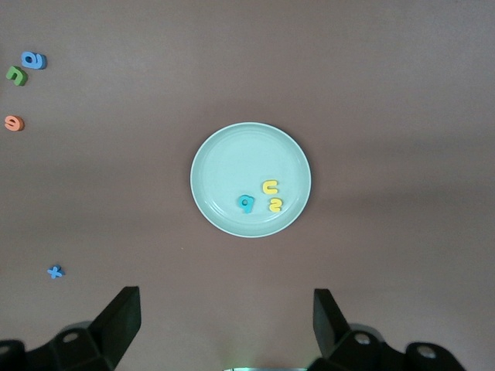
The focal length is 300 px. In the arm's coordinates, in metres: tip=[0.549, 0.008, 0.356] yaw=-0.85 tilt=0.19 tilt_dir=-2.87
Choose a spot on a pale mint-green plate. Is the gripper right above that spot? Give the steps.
Pale mint-green plate: at (225, 154)
Going straight down, the gripper lands at: (257, 163)
Gap right in the image ≈ -0.053 m
Gap up in the image ≈ 0.015 m
Image right, in the arm's axes = (cos(yaw), sin(yaw)) = (cos(-0.85), sin(-0.85)) = (0.660, -0.751)
Image up, in the arm's axes = (-sin(yaw), cos(yaw)) = (0.751, 0.660)
Move = gap right × image right + gap up × image up = -0.053 × (0.660, -0.751) + 0.015 × (0.751, 0.660) = (-0.024, 0.050) m
Goal = tip + move = (0.549, 0.008) + (-0.024, 0.050) = (0.525, 0.058) m
Length of the move = √((-0.024)² + 0.050²) = 0.055 m
Lined up (within 0.02 m)? 0.055 ≥ 0.02, so no
